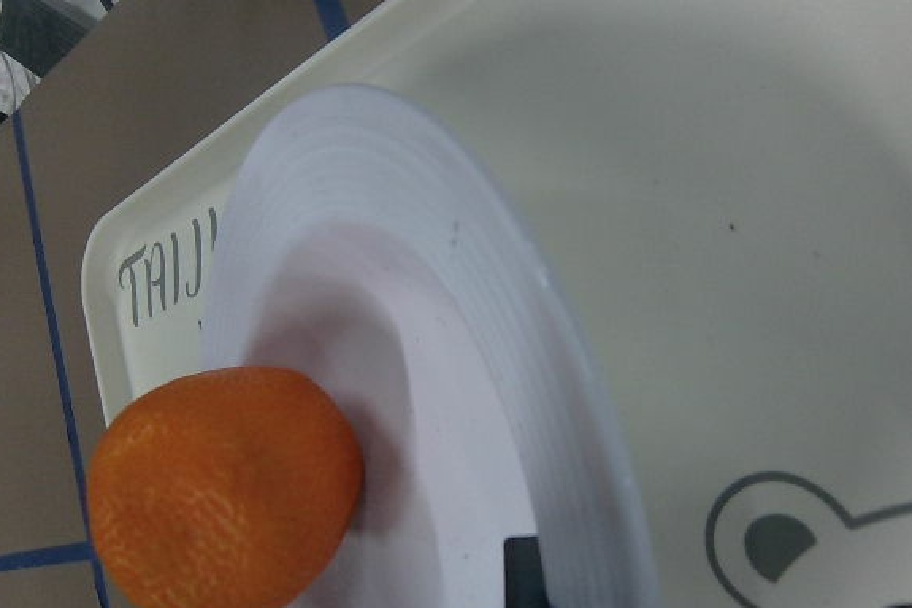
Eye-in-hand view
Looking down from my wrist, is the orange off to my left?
yes
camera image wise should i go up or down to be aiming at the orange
Going by the hand-eye camera, the hand must shift toward the orange up.
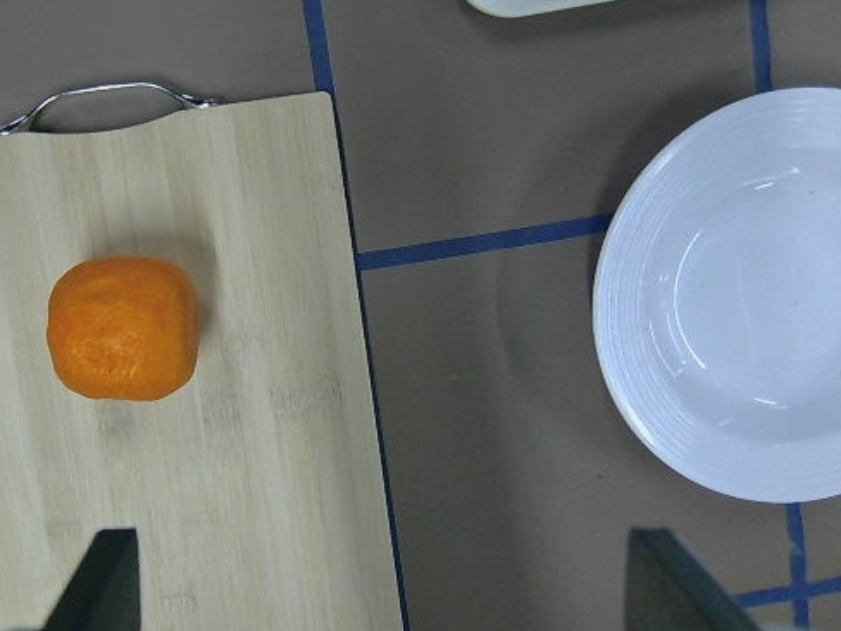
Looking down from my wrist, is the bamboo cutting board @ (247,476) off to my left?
yes
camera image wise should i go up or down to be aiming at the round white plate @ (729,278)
Going by the hand-eye camera, the hand must shift toward the round white plate up.
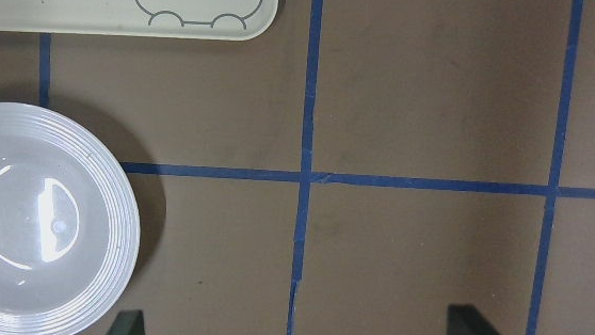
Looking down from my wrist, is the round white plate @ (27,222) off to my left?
yes
